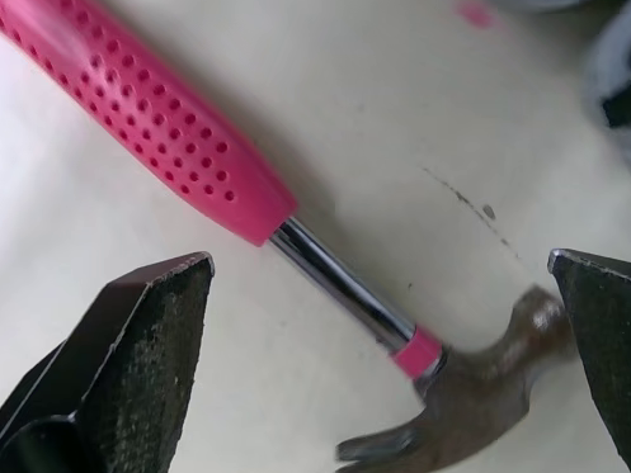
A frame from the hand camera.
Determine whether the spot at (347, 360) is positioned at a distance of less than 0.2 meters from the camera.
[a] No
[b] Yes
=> [b]
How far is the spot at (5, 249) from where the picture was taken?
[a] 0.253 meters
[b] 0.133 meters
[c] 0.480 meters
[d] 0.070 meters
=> [b]
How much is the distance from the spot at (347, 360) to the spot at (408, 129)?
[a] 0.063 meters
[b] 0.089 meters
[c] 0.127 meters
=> [a]
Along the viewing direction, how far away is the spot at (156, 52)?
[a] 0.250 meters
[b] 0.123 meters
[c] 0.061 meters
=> [b]
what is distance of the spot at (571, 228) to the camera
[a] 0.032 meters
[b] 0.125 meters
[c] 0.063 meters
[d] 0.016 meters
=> [b]
